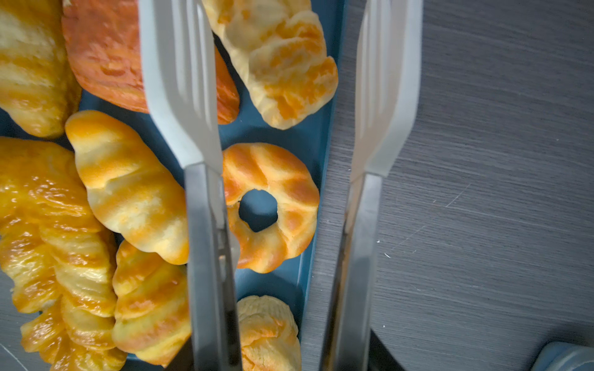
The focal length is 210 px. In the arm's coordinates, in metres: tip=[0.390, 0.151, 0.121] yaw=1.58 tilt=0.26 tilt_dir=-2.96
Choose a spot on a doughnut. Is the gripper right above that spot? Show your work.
Doughnut: at (260, 166)
Spot straight below the gripper: (285, 233)
Error right in the picture ~ -0.019 m
Error up in the picture ~ 0.051 m
Picture right, in the arm's axes = (cos(yaw), sin(yaw)) = (cos(1.58), sin(1.58)) = (-0.009, 1.000)
Picture up, in the arm's axes = (-sin(yaw), cos(yaw)) = (-1.000, -0.009)
Move = error right * picture right + error up * picture up = -0.019 * (-0.009, 1.000) + 0.051 * (-1.000, -0.009) = (-0.051, -0.019) m
Goal = tip + move = (0.390, 0.151) + (-0.051, -0.019) = (0.339, 0.132) m
Length of the move = sqrt((-0.051)**2 + (-0.019)**2) = 0.054 m
Lined up (within 0.02 m)? 0.054 >= 0.02, so no
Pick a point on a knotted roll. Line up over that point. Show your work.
Knotted roll: at (137, 196)
Spot straight below the gripper: (285, 233)
Error right in the picture ~ -0.107 m
Error up in the picture ~ 0.032 m
Picture right, in the arm's axes = (cos(yaw), sin(yaw)) = (cos(1.58), sin(1.58)) = (-0.009, 1.000)
Picture up, in the arm's axes = (-sin(yaw), cos(yaw)) = (-1.000, -0.009)
Move = error right * picture right + error up * picture up = -0.107 * (-0.009, 1.000) + 0.032 * (-1.000, -0.009) = (-0.031, -0.107) m
Goal = tip + move = (0.390, 0.151) + (-0.031, -0.107) = (0.359, 0.044) m
Length of the move = sqrt((-0.031)**2 + (-0.107)**2) = 0.111 m
Lined up already (within 0.02 m)? 0.111 >= 0.02, so no
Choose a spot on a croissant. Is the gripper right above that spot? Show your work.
Croissant: at (40, 88)
Spot straight below the gripper: (285, 233)
Error right in the picture ~ -0.166 m
Error up in the picture ~ 0.103 m
Picture right, in the arm's axes = (cos(yaw), sin(yaw)) = (cos(1.58), sin(1.58)) = (-0.009, 1.000)
Picture up, in the arm's axes = (-sin(yaw), cos(yaw)) = (-1.000, -0.009)
Move = error right * picture right + error up * picture up = -0.166 * (-0.009, 1.000) + 0.103 * (-1.000, -0.009) = (-0.102, -0.167) m
Goal = tip + move = (0.390, 0.151) + (-0.102, -0.167) = (0.288, -0.016) m
Length of the move = sqrt((-0.102)**2 + (-0.167)**2) = 0.196 m
Lined up (within 0.02 m)? 0.196 >= 0.02, so no
